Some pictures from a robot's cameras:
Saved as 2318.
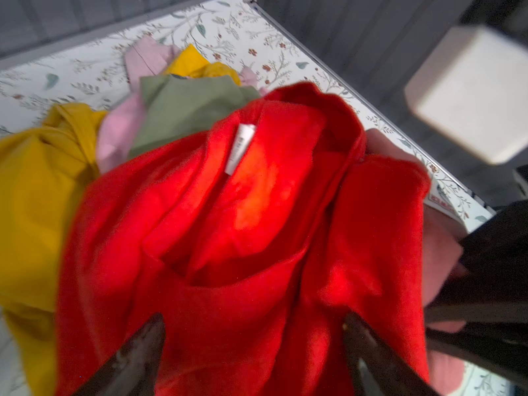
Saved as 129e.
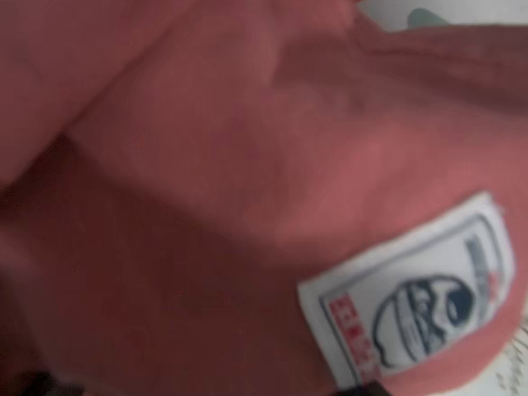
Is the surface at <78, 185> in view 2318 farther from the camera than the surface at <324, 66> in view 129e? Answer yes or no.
Yes
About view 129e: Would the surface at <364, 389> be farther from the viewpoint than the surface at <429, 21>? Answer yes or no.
No
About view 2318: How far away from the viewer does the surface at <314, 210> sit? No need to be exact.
11 cm
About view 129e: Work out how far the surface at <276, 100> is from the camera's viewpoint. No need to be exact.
7 cm
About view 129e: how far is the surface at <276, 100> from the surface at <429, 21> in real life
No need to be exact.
11 cm
